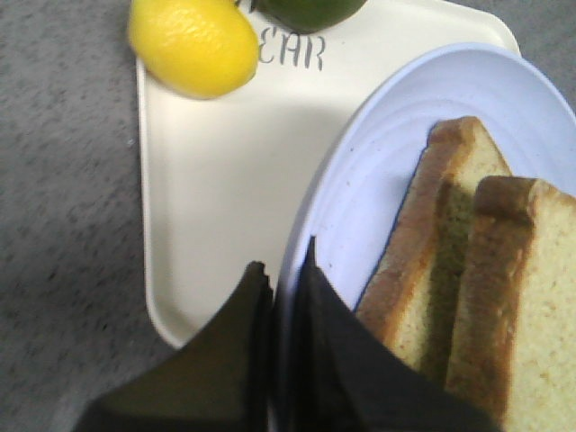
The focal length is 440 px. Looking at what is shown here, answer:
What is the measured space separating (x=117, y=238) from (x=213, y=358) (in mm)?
183

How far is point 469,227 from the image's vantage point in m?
0.178

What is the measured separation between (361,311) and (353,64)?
0.793 ft

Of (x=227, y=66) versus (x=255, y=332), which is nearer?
(x=255, y=332)

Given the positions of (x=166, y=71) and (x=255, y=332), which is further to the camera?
(x=166, y=71)

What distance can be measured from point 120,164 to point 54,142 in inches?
1.34

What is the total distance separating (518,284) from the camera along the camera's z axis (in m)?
0.141

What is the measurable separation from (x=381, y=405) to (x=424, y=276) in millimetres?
109

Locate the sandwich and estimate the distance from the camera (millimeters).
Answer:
[476, 279], 159 millimeters

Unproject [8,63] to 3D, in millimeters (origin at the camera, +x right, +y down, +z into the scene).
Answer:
(-149, -71, 237)

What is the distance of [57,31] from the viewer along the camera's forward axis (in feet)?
0.835

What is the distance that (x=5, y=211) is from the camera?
0.218m

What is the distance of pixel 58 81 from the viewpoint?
24.7cm

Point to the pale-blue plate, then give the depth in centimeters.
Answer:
(360,190), 17.5 centimeters

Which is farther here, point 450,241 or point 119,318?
point 119,318

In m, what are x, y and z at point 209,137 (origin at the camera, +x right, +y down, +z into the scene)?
(-0.050, -0.037, 0.278)

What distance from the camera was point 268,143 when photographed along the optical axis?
298 mm

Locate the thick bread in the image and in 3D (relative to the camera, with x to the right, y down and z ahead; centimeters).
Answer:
[530,297], at (7.7, 3.2, 14.2)

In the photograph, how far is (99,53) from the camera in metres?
0.262

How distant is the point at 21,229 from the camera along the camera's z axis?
8.63 inches
